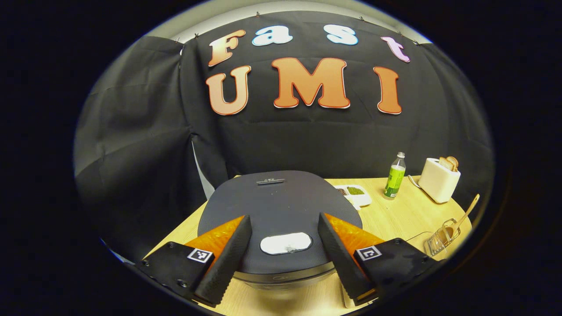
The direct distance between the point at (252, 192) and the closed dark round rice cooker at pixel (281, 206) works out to 0.068 m.
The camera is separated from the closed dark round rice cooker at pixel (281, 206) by 0.202 m.
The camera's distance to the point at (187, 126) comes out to 0.808 m.
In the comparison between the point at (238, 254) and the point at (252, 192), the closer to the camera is the point at (238, 254).
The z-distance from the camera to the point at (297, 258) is 0.108 m.
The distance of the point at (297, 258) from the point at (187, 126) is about 1.047 m.
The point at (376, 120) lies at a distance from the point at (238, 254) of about 0.740 m.
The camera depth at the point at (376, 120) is 0.541 m.
